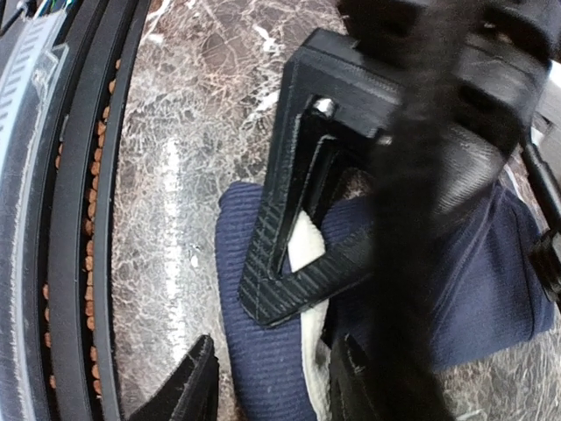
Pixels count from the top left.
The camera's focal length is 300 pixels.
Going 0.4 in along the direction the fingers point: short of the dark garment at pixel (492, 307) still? Yep.
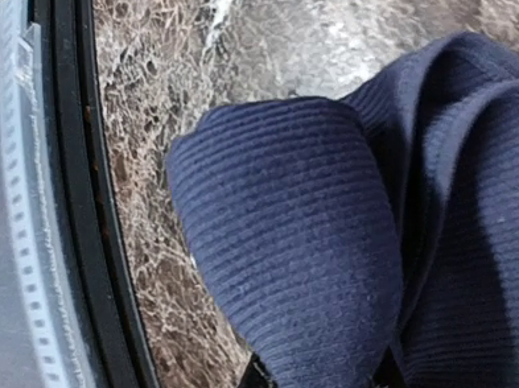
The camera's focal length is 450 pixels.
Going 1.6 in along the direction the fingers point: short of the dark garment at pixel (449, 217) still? Nope.
